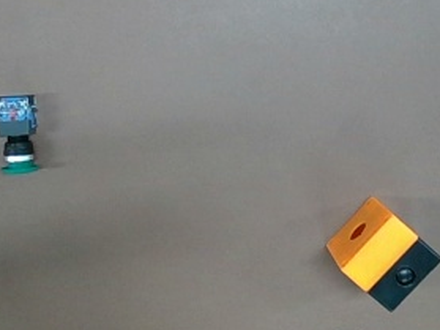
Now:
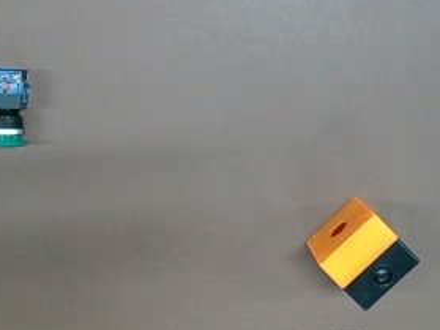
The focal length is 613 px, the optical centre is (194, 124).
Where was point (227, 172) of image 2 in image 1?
[241, 182]
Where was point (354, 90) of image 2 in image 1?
[363, 90]
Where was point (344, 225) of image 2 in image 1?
[363, 226]
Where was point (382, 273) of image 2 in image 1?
[405, 274]
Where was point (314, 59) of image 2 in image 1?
[321, 61]
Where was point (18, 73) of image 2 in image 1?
[24, 99]
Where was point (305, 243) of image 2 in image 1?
[324, 247]
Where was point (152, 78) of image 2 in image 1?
[158, 93]
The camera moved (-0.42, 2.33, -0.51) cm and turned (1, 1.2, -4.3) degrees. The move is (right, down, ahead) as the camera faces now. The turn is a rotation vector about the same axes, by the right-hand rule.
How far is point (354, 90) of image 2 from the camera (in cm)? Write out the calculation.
Same point in image 1: (363, 90)
Lens distortion: small
With the camera's turn undone = (363, 90) rotated by (-1, -1.2, 4.3) degrees = (351, 113)
Shift in y = 113 - 90 = 23 px
Pixels from centre = 113 - 124 = -11 px
Depth = (focal length · move down - pixels from centre · move ahead) / shift = (613 · 2.33 - (-11) · (-0.51)) / 23 = (1428.29 - 5.61) / 23 = 1422.68 / 23 = 61.9 cm
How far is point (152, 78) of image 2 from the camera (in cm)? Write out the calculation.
Same point in image 1: (158, 93)
Lens distortion: small
With the camera's turn undone = (158, 93) rotated by (-1, -1.2, 4.3) degrees = (147, 101)
Shift in y = 101 - 78 = 23 px
Pixels from centre = 101 - 124 = -23 px
Depth = (focal length · move down - pixels from centre · move ahead) / shift = (613 · 2.33 - (-23) · (-0.51)) / 23 = (1428.29 - 11.73) / 23 = 1416.56 / 23 = 61.6 cm
